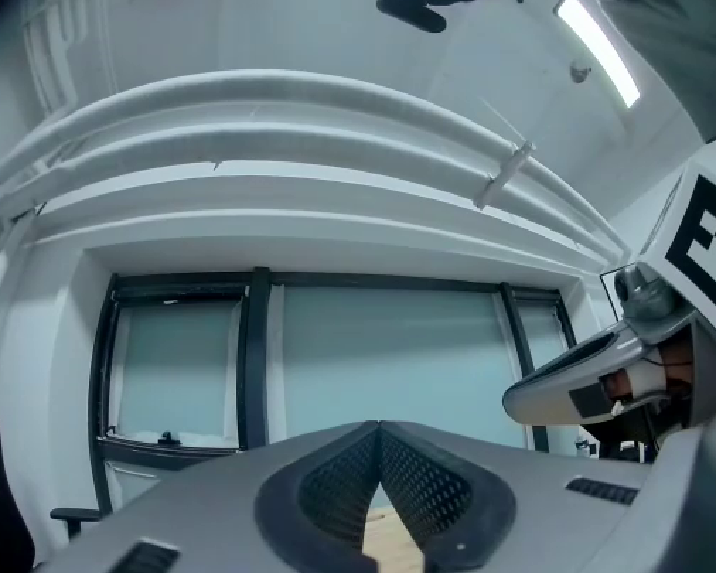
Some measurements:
Nearer to camera: the spot at pixel (497, 345), or the spot at pixel (227, 273)?
The spot at pixel (227, 273)
Nearer to camera: the spot at pixel (242, 422), or the spot at pixel (268, 354)?
The spot at pixel (242, 422)
Nearer to camera: the spot at pixel (242, 214), or the spot at pixel (411, 285)?
The spot at pixel (242, 214)
What's the depth to the spot at pixel (447, 297) (cm)?
About 134.4 centimetres
how far is it the spot at pixel (268, 354) to the spot at pixel (447, 297)
Give it in cm.
About 113.1 centimetres
How far does the spot at pixel (497, 345) sit from the spot at pixel (227, 273) (cm)?
About 172.9 centimetres
